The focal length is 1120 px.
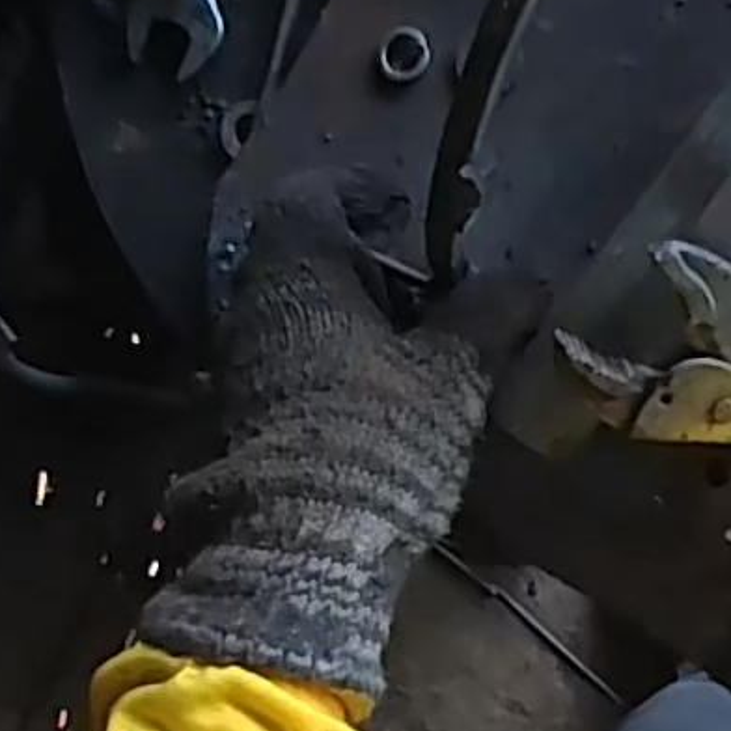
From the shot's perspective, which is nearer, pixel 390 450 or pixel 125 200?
pixel 390 450

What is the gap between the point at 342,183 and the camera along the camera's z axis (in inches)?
14.87

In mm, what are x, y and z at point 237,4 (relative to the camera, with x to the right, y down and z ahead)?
(-48, -139, 452)

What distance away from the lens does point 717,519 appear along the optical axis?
14.79 inches

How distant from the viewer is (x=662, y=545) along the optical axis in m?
0.385

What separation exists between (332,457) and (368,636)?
5.0 centimetres

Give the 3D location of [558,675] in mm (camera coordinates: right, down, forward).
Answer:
(214, 344, 1202)

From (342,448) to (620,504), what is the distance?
132 millimetres

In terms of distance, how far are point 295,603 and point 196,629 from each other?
2.6 centimetres

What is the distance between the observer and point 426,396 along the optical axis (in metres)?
0.324

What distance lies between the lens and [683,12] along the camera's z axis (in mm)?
384

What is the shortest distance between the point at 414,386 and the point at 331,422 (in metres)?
0.028

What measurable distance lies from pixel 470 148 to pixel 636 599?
17.8cm

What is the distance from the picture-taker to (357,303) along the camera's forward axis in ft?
1.107

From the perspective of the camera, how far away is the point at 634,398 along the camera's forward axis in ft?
0.969

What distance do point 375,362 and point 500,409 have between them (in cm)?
4.3

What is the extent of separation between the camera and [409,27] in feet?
1.341

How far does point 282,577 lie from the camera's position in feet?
0.982

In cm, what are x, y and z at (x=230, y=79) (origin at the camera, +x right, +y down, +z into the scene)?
(-5.1, -11.1, 45.5)
